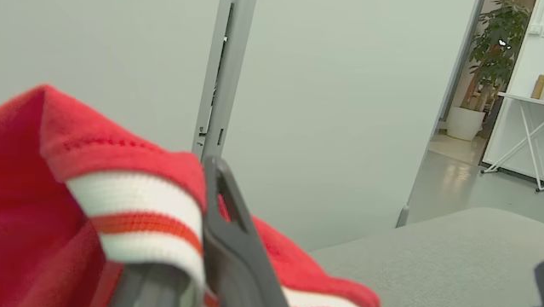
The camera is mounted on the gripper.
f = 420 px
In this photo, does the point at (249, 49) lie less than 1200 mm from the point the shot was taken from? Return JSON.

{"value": true}

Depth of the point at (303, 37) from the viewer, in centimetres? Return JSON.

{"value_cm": 90.1}

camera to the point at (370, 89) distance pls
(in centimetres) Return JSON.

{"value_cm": 115.7}

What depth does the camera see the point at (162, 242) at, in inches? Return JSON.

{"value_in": 2.7}

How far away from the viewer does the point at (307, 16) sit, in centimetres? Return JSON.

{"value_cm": 89.2}

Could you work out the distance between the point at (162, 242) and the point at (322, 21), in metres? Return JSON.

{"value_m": 0.920}

